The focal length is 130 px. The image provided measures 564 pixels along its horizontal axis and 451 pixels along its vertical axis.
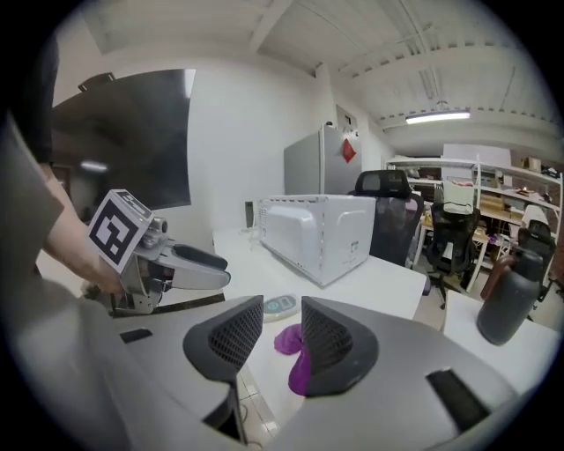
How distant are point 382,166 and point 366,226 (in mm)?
3251

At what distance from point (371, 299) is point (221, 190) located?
1.163m

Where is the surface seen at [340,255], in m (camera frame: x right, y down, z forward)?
(0.167, 0.085, 0.364)

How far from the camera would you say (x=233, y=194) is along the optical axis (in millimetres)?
1088

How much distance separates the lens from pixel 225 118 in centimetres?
89.7

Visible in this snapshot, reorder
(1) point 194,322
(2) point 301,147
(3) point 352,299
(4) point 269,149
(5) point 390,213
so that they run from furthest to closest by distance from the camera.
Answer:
1. (4) point 269,149
2. (2) point 301,147
3. (5) point 390,213
4. (3) point 352,299
5. (1) point 194,322

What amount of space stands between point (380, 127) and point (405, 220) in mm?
3434

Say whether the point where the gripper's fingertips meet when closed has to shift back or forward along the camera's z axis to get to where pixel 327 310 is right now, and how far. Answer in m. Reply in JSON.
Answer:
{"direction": "back", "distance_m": 0.031}

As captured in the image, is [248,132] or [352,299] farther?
[248,132]

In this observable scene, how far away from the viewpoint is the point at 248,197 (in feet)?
3.835

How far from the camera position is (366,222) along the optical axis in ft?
1.366

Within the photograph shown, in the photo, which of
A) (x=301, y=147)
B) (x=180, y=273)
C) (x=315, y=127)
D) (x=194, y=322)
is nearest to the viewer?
(x=194, y=322)

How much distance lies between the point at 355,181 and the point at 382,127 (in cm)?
304.2

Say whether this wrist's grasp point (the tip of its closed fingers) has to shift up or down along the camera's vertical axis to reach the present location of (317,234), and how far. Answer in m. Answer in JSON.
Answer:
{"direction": "up", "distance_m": 0.032}

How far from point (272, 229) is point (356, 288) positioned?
355mm

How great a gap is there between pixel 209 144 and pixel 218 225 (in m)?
0.678

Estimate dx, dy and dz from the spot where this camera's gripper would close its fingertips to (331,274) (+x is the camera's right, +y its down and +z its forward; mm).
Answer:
(148, 86, 254)

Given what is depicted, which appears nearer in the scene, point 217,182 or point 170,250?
point 170,250

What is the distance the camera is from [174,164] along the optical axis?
445 mm

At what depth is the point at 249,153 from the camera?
1083 millimetres

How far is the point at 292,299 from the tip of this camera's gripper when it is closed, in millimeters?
245

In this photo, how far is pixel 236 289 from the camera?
0.371m

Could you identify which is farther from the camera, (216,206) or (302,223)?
(216,206)

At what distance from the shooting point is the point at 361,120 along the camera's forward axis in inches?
61.21

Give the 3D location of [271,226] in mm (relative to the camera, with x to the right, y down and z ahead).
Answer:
(-43, 1, 519)

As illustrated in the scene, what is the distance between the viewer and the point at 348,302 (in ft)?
0.985

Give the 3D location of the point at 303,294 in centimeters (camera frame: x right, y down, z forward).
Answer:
(5.8, 19.1, 34.6)
